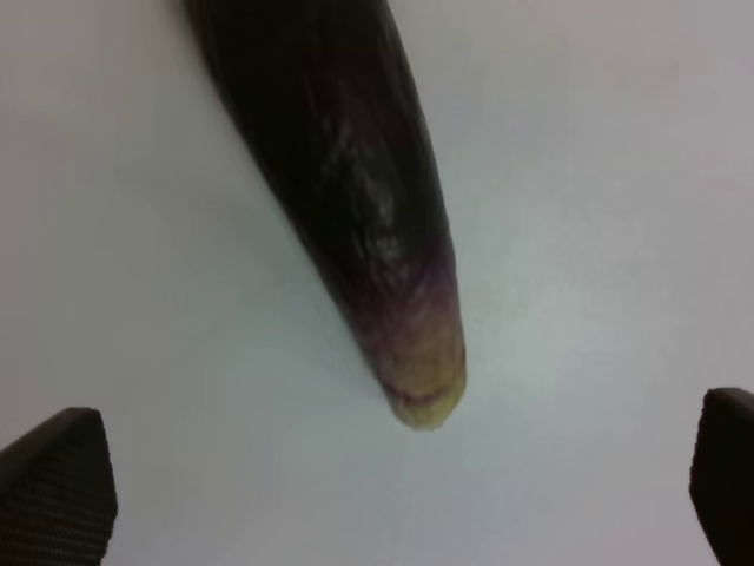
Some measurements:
How far left/right must the TCP travel to sit in line with the eggplant near x=312, y=77?
-> left by 17mm
Camera distance of the eggplant near x=312, y=77?
(1) 149mm
(2) 18mm
(3) 36mm
(4) 74mm
-> 1
I'm the arm. In my wrist camera, how far is the eggplant near x=312, y=77 above or below where I'm pointing?
(1) up by 53mm
(2) down by 53mm
-> 1
